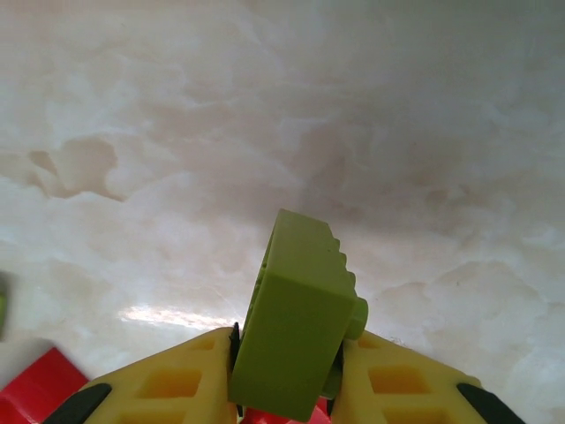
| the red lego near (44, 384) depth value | 158 mm |
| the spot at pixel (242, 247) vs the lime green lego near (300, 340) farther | The spot at pixel (242, 247) |
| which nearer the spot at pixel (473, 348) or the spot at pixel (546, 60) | The spot at pixel (546, 60) |
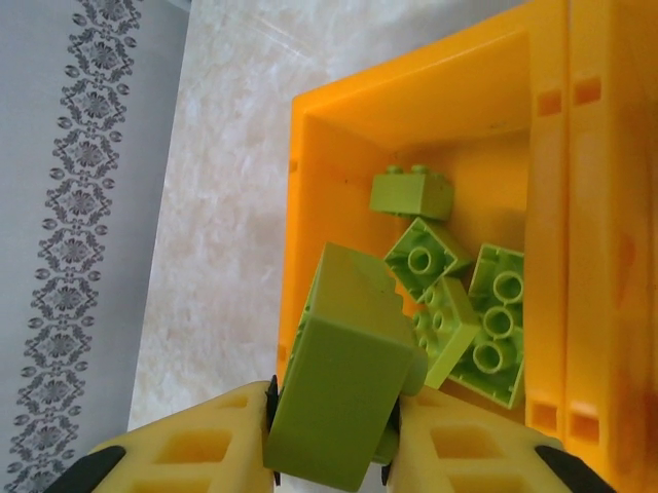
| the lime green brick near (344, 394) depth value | 74 mm |
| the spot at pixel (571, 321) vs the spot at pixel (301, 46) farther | The spot at pixel (301, 46) |
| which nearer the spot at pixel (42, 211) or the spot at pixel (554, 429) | The spot at pixel (554, 429) |
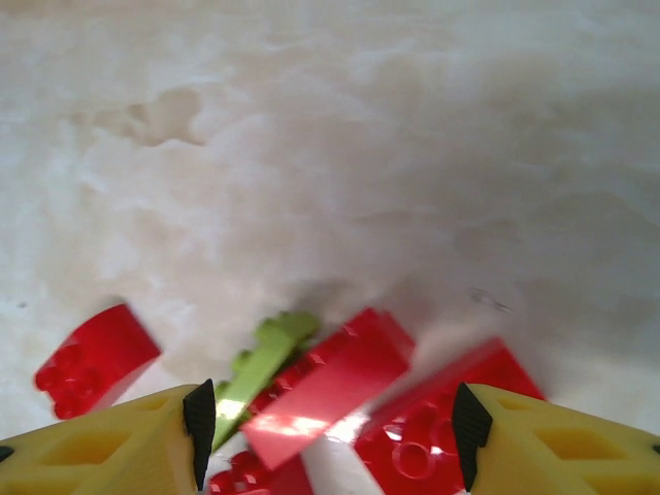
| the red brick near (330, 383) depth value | 136 mm |
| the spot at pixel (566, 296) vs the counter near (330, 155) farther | The counter near (330, 155) |
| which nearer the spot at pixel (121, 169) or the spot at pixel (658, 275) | The spot at pixel (658, 275) |
